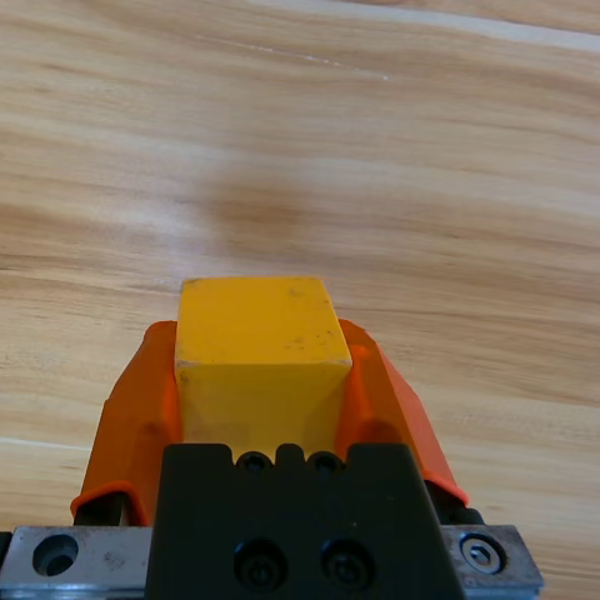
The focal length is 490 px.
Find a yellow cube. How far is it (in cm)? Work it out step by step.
Position in the image: (263, 356)
Edges: (175, 367), (350, 367)
Apparent span = 350 - 175 = 175 px
Actual span ~ 4.2 cm
Depth = focal length * actual span / apparent span = 490 * 4.2 / 175 = 11.8 cm
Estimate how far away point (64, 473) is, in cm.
26.8
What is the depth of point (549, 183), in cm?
20.1
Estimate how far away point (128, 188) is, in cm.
20.6
